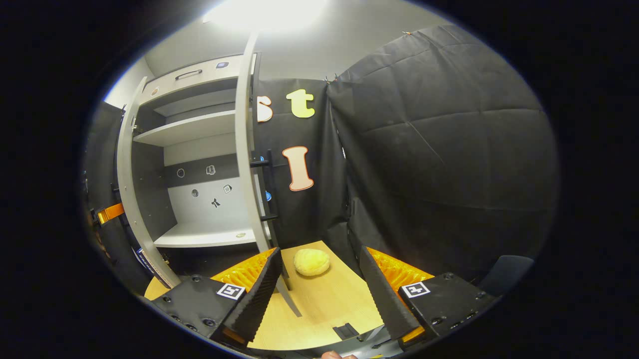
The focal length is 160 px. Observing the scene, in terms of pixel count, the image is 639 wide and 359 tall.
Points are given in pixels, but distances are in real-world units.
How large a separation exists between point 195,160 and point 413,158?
967mm

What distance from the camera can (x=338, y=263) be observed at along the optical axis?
74.9cm

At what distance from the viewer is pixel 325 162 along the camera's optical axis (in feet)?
3.588

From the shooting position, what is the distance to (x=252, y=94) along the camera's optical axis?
35.6cm

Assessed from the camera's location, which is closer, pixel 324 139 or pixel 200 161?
pixel 200 161

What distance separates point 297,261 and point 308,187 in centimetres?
53.8

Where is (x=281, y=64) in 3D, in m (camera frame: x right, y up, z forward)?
(-0.310, 1.074, 0.902)

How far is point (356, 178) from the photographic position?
108.8cm

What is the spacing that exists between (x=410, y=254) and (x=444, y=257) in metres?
0.235

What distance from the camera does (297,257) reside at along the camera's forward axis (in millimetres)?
688

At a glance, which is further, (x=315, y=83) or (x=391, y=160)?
(x=315, y=83)

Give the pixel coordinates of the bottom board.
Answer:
(205, 235)

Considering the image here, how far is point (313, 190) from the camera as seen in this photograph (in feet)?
3.495

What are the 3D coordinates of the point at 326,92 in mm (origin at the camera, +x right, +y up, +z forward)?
(51, 814, 1070)

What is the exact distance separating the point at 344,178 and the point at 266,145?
59.0 centimetres

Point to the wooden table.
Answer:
[329,309]

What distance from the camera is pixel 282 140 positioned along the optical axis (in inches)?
37.27

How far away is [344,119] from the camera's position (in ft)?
3.190

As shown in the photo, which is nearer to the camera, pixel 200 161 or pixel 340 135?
pixel 200 161
